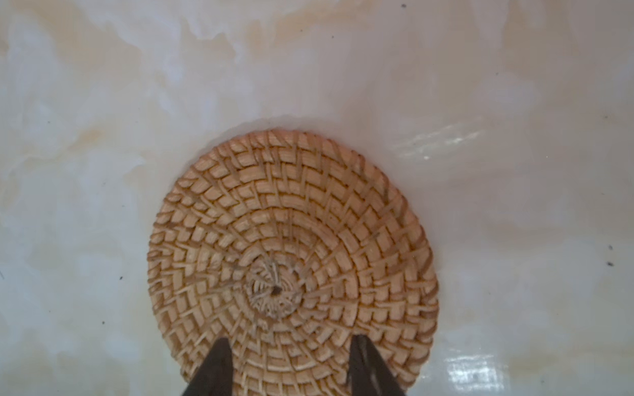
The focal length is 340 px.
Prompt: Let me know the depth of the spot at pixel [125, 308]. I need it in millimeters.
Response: 144 mm.

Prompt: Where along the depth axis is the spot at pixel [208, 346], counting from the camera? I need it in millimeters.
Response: 137 mm.

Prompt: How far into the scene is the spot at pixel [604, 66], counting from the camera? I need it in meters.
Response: 0.106 m.

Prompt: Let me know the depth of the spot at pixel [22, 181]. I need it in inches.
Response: 5.5 in.

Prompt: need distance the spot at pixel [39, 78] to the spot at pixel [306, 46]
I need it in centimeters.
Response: 11.3 cm.

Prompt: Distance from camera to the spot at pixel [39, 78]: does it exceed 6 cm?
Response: Yes.

